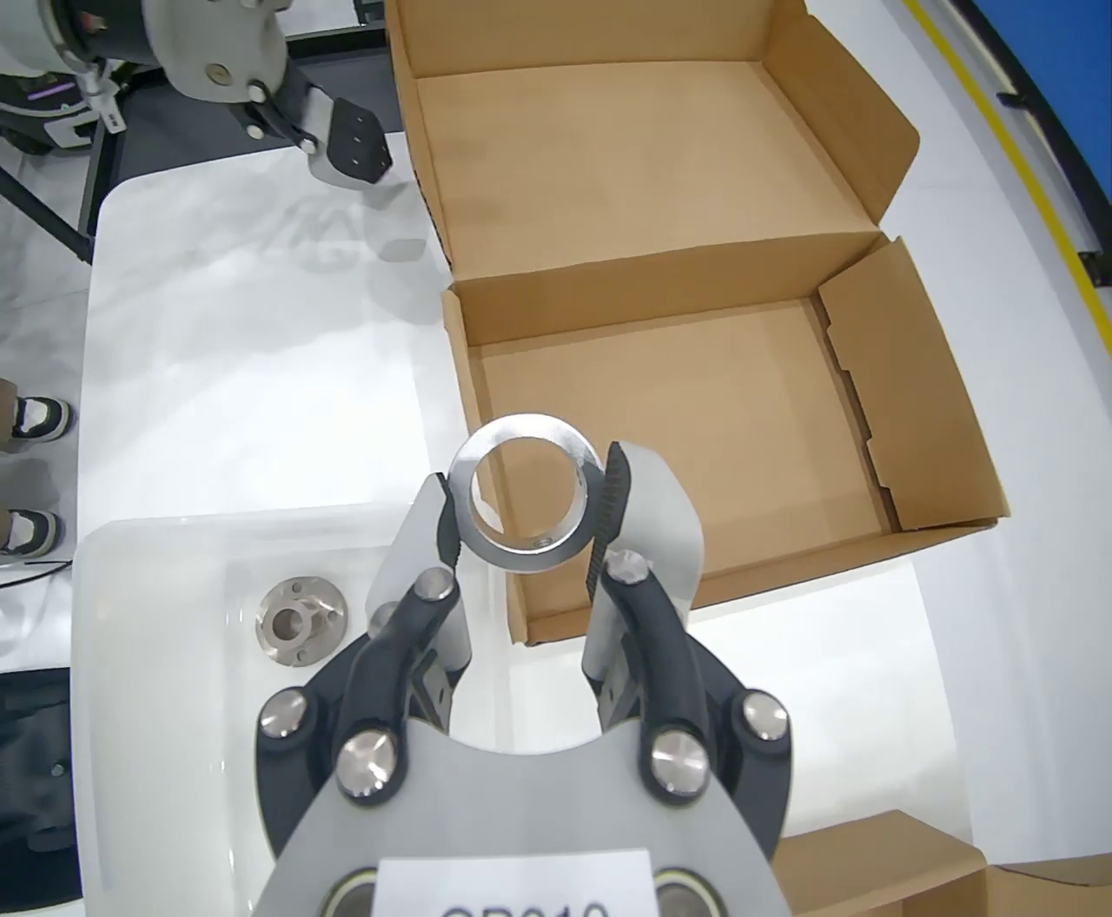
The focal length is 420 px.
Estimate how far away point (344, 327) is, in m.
0.318
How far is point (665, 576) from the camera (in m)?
0.087
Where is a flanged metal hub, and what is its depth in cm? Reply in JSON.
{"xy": [301, 622], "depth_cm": 26.0}
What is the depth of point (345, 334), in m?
0.317
